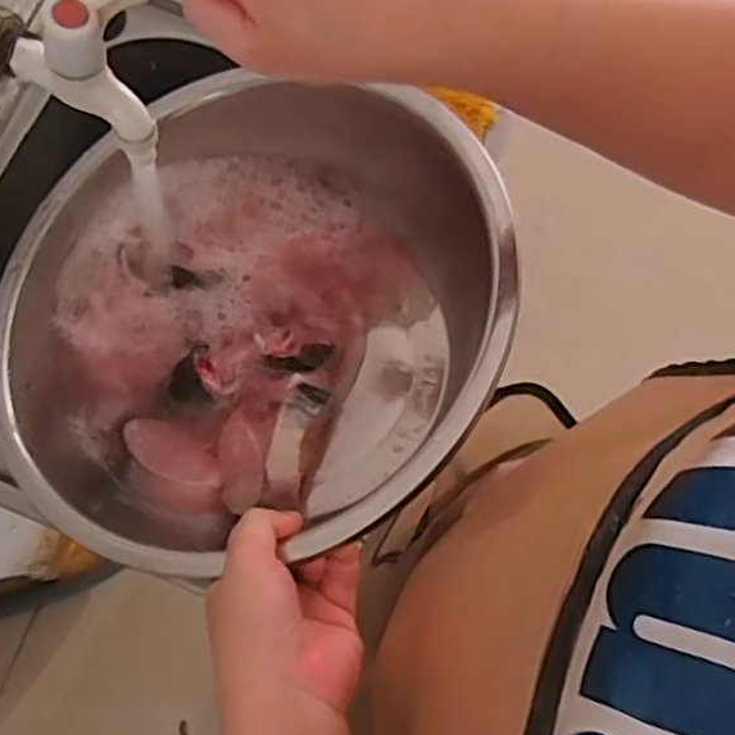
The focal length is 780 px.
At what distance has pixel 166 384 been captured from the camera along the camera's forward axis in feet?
1.76

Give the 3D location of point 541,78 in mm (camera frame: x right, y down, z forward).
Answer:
(72, -120, 329)

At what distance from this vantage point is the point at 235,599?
359 mm

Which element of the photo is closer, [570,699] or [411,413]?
[570,699]

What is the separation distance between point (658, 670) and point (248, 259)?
411mm

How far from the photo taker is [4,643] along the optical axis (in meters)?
1.26

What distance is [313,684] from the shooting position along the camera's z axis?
346 millimetres

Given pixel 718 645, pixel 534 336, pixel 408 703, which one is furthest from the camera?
pixel 534 336

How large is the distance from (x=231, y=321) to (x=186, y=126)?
15.0 cm

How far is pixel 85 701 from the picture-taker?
1.27 m

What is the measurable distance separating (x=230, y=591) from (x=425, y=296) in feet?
0.91

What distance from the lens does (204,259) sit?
1.813ft

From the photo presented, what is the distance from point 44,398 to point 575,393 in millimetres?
1178

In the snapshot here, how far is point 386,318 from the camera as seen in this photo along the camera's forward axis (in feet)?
1.85

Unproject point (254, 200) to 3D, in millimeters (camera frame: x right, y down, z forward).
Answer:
(-85, -124, 574)

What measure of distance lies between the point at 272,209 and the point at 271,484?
0.661ft

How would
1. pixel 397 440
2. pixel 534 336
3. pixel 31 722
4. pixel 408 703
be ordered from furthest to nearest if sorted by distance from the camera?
pixel 534 336 → pixel 31 722 → pixel 397 440 → pixel 408 703

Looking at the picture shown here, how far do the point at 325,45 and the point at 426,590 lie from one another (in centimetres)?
24.4

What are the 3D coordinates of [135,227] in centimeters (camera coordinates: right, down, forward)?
(-16.6, -10.0, 54.3)

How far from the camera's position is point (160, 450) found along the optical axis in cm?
52.3

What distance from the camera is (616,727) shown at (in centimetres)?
20.9

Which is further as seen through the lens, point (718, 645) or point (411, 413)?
point (411, 413)
